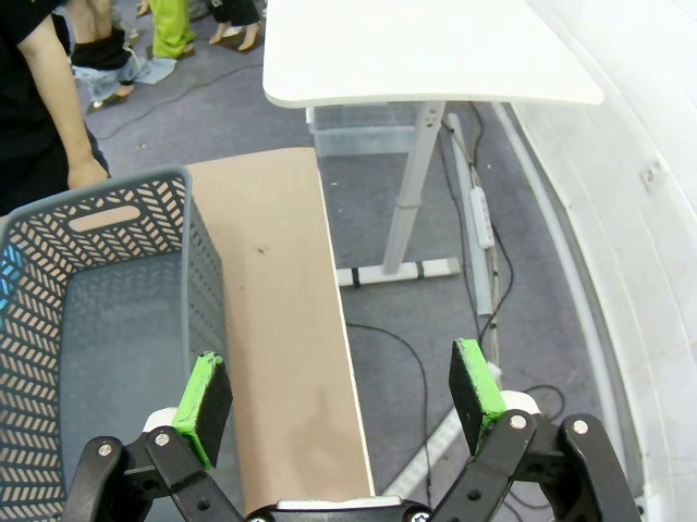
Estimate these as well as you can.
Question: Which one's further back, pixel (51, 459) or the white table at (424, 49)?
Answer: The white table at (424, 49).

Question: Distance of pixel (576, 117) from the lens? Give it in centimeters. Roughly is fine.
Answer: Roughly 107 cm.

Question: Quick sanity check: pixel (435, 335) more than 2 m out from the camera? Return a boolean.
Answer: False

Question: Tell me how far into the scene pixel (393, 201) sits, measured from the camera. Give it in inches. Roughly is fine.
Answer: Roughly 52 in.

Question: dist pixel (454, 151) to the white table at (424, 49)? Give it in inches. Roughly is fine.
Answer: Roughly 36 in.

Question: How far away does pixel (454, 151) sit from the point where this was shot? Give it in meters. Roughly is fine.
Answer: Roughly 1.45 m.

